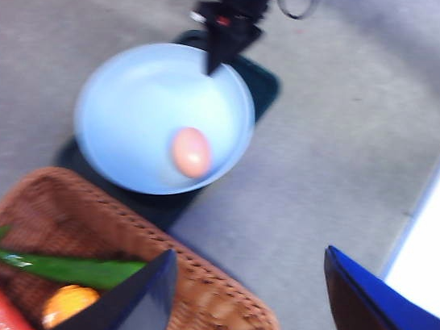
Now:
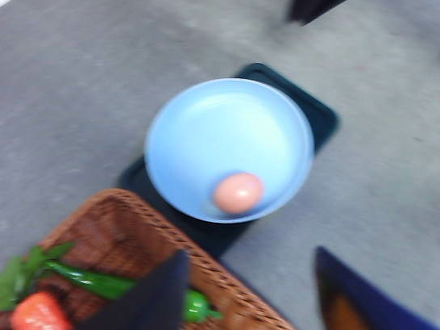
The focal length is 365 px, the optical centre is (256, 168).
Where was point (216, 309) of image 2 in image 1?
hidden
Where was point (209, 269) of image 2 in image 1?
[156, 239]
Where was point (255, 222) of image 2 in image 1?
[202, 189]
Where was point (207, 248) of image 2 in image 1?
[152, 219]
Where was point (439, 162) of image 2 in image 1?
[376, 119]
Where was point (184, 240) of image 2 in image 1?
[127, 213]
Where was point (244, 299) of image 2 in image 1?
[194, 264]
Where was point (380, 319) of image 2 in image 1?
on the gripper
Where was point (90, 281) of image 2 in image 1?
[32, 264]
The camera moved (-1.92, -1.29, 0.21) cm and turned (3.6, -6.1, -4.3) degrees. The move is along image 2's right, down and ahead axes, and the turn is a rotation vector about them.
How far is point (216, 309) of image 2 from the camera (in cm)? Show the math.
Same point in image 1: hidden, so can't triangulate
Estimated depth ~ 36.9 cm
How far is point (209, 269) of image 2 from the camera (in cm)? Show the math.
Same point in image 1: (156, 239)
Lens distortion: small
Without the rotation = (156, 239) rotated by (-3.6, 6.1, 4.3) degrees = (190, 255)
Parallax in x = 190 - 209 = -19 px
Pixels from centre = 190 - 256 = -66 px
Depth = (focal length * move right - pixels from centre * move ahead) / parallax = (365 * (-1.92) - (-66) * 0.21) / (-19) = (-700.8 - (-13.86)) / (-19) = -686.94 / (-19) = 36.2 cm
